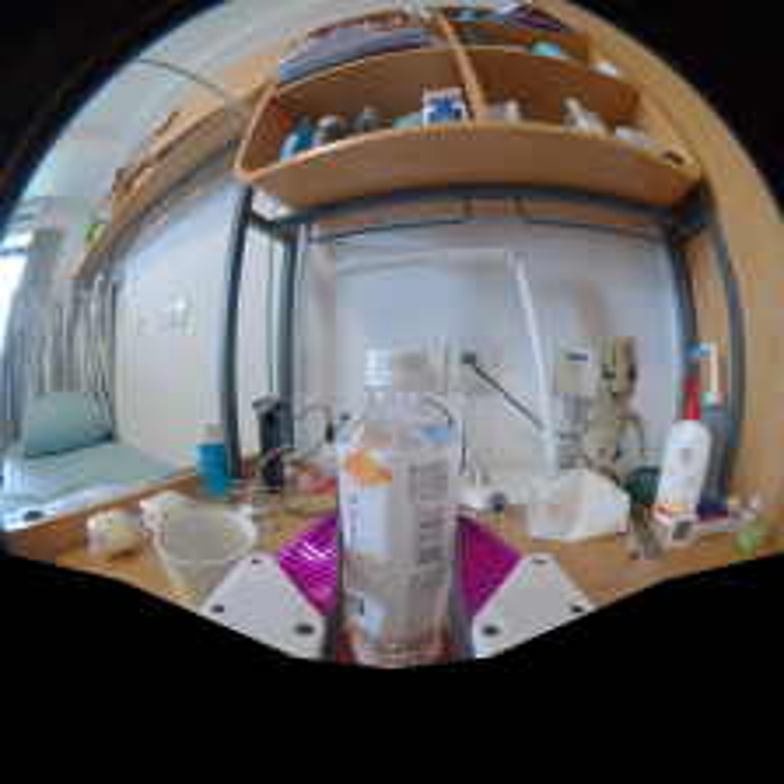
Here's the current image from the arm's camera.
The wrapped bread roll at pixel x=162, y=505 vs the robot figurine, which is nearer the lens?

Of the wrapped bread roll at pixel x=162, y=505 and the robot figurine, the one in front from the camera's view is the wrapped bread roll.

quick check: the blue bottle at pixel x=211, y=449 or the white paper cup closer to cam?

Between the blue bottle at pixel x=211, y=449 and the white paper cup, the lens is nearest to the white paper cup.

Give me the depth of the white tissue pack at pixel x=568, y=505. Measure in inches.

Seen from the camera, the white tissue pack at pixel x=568, y=505 lies at a depth of 11.7 inches.

